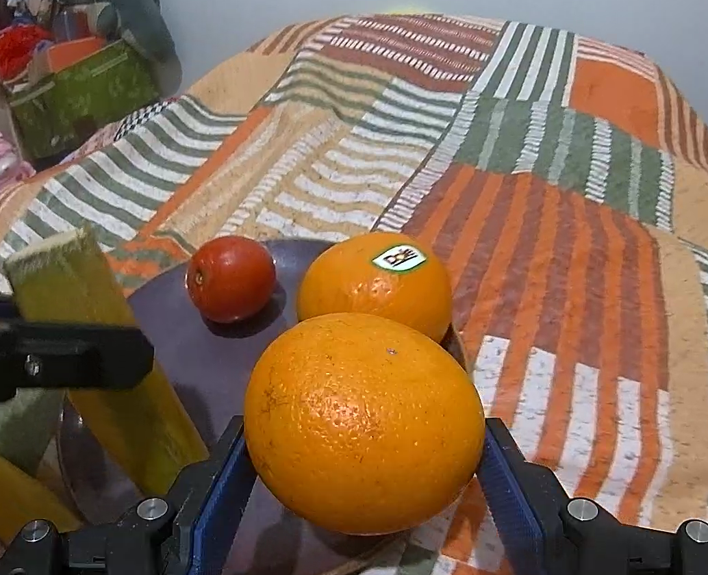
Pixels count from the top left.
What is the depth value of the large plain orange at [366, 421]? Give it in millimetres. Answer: Its depth is about 82 millimetres.
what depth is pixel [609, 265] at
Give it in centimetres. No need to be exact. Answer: Looks like 22 centimetres.
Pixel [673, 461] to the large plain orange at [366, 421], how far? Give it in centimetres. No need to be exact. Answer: Close to 15 centimetres.
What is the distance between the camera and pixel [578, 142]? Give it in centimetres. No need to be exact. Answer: Depth: 33 centimetres.
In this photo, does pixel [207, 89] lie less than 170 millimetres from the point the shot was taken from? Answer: no
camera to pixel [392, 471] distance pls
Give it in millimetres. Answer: Looks like 79 millimetres.
